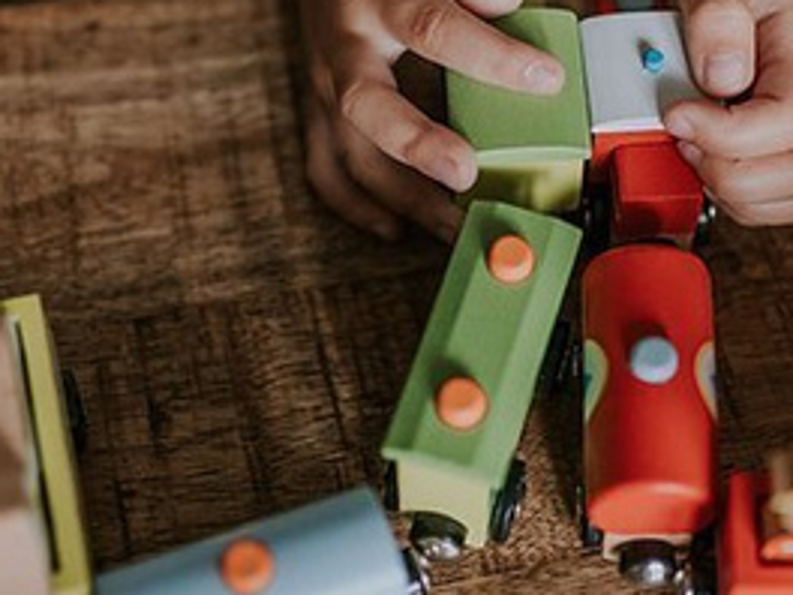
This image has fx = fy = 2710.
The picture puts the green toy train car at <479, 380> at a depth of 24.6 in.
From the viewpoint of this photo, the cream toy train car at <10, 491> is 22.9 in away.
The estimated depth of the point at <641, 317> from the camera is 25.3 in.
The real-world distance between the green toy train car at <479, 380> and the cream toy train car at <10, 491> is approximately 4.4 in.
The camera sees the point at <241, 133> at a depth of 28.2 in.
